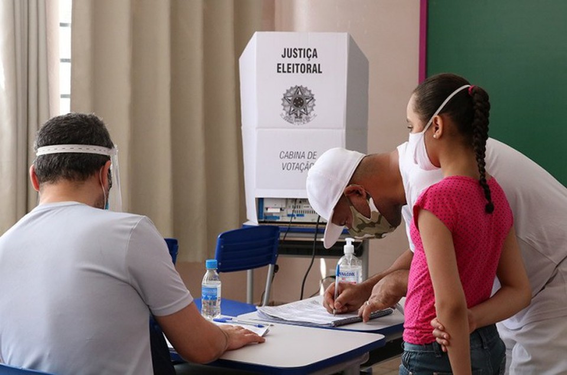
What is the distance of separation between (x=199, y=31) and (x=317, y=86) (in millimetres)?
1821

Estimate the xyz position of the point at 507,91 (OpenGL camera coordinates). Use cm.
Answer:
(123, 53, -804)

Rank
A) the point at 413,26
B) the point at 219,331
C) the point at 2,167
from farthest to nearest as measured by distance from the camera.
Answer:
the point at 413,26 > the point at 2,167 > the point at 219,331

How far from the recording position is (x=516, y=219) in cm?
390

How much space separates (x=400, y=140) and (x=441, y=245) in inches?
249

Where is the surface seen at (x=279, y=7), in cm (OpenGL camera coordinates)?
(-3, 129, -1043)

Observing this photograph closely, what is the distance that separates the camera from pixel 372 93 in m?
9.50

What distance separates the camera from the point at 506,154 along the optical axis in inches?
154

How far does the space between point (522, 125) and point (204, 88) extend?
230cm

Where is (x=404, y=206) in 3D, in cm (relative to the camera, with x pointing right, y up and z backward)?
(40, -6, -483)

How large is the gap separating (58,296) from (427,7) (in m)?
5.83

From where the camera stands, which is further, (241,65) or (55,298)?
(241,65)

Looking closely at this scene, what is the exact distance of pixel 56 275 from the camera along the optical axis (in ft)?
10.6

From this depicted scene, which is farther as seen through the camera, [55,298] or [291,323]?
[291,323]

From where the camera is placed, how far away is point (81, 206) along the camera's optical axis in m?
3.42

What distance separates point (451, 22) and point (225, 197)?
79.3 inches

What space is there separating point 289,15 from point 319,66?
9.38 feet

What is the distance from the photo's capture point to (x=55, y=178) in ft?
11.5

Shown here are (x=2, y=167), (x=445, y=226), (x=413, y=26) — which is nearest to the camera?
(x=445, y=226)

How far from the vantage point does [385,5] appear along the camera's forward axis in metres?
9.32

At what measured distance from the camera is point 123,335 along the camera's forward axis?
3292 mm

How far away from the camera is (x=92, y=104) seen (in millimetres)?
8061

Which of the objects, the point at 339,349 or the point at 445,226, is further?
the point at 339,349
